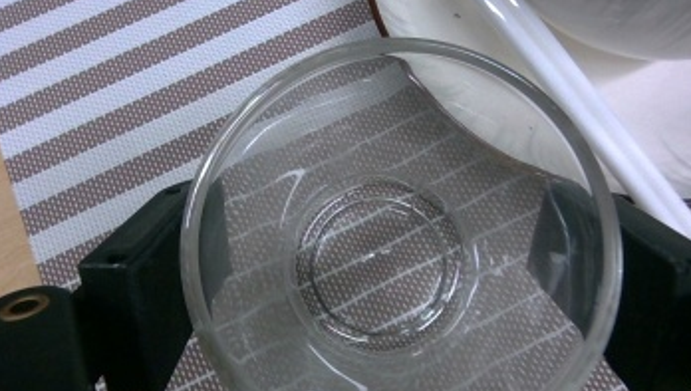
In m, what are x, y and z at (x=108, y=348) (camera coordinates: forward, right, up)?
(0.069, -0.038, -0.025)

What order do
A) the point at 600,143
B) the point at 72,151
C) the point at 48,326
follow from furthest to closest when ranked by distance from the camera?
the point at 72,151 → the point at 600,143 → the point at 48,326

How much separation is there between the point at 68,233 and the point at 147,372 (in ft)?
0.385

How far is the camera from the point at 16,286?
0.158m

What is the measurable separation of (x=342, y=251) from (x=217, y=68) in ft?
0.294

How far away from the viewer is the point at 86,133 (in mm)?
169

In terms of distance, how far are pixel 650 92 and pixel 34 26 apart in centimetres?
24.4

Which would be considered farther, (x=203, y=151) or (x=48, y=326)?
(x=203, y=151)

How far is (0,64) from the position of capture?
0.579ft

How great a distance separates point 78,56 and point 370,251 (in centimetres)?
14.5

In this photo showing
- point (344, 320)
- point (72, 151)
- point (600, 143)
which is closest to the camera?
point (600, 143)

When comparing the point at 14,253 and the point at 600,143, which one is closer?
the point at 600,143

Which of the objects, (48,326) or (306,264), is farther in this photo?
(306,264)

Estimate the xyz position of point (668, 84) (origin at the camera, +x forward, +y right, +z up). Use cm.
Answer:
(15.0, 11.3, 3.9)

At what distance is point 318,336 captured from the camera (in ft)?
0.473

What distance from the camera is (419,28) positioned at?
152 mm

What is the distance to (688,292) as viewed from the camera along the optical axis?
0.067 meters

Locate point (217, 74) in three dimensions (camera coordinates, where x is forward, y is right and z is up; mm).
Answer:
(172, -52, 49)

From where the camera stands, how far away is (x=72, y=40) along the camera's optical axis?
0.582ft

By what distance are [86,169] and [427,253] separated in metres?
0.134

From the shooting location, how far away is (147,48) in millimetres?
175

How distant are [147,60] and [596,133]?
0.166 m

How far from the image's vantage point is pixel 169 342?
0.250 feet
